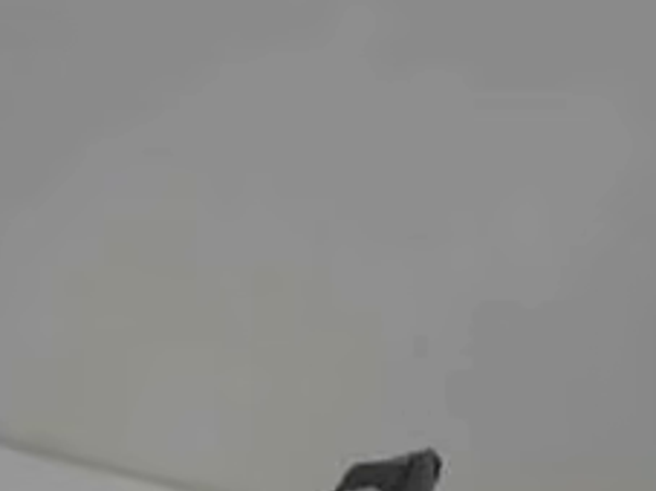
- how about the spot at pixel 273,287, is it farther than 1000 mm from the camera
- nope
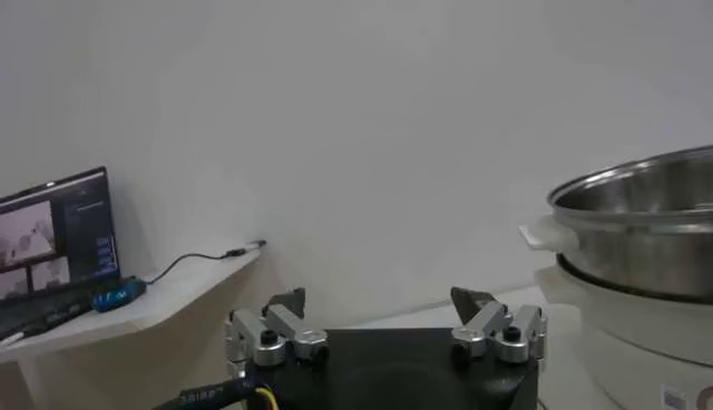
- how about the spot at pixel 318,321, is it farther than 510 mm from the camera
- yep
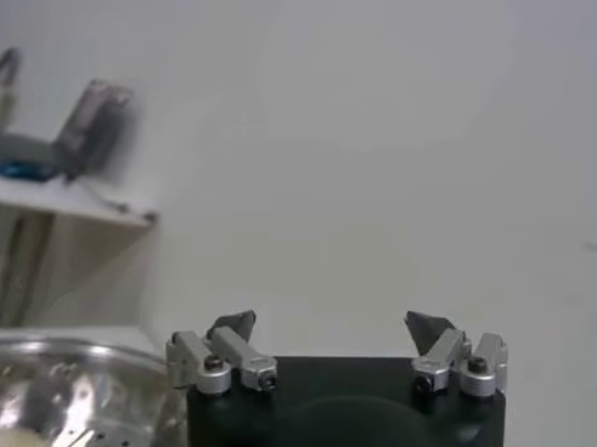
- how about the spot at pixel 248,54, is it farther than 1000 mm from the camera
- nope
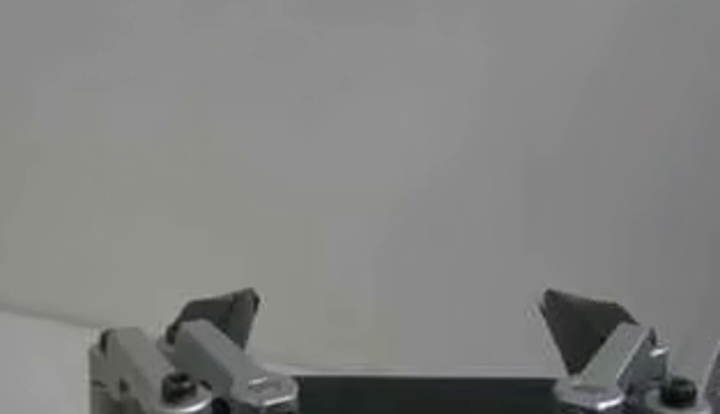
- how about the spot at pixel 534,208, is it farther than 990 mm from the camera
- nope
